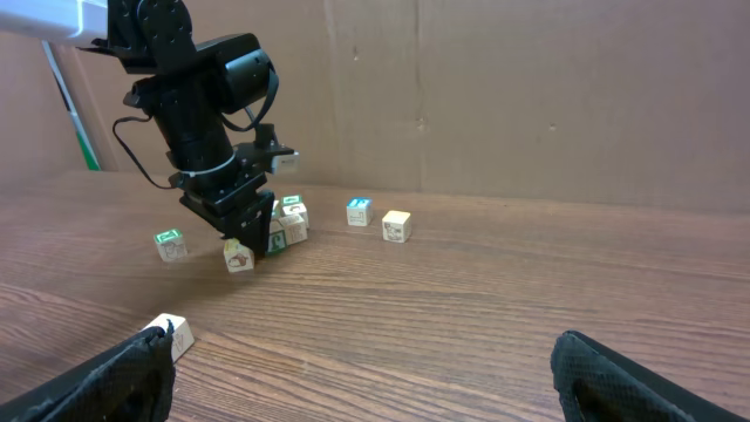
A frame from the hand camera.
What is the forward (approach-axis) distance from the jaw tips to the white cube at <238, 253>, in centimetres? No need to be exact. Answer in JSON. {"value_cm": 32}
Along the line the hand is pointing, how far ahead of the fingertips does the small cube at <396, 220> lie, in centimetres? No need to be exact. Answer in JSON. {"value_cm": 37}
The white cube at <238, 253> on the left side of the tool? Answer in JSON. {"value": true}
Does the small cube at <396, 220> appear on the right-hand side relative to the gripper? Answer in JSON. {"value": true}
